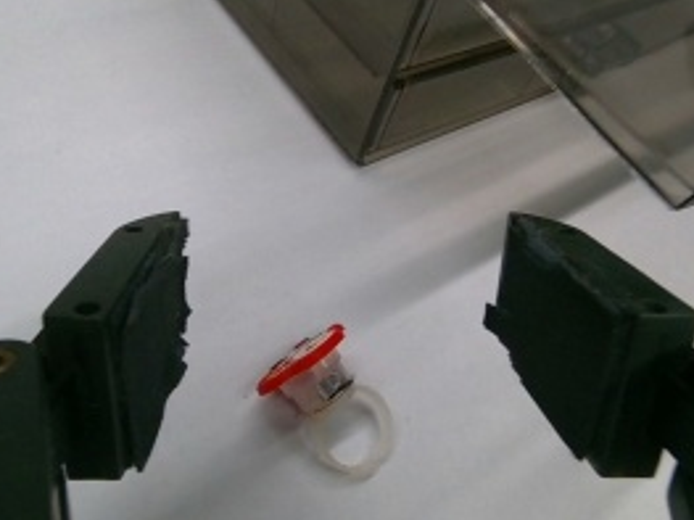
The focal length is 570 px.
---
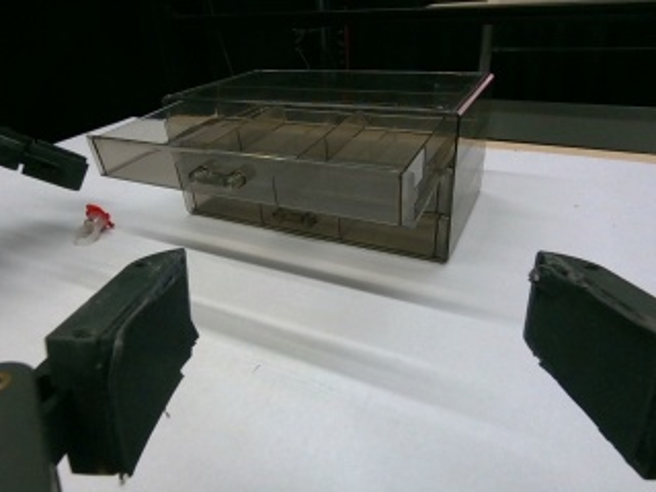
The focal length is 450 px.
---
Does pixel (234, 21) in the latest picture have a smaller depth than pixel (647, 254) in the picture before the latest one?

no

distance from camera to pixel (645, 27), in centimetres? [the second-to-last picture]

10.7 centimeters

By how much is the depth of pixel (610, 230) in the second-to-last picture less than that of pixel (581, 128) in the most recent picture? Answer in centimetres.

141.4 centimeters

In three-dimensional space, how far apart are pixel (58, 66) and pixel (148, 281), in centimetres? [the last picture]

121.6 centimeters

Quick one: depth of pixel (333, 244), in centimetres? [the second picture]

34.3 centimeters

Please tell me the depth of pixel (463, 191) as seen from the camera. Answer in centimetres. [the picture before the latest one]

19.6 centimeters

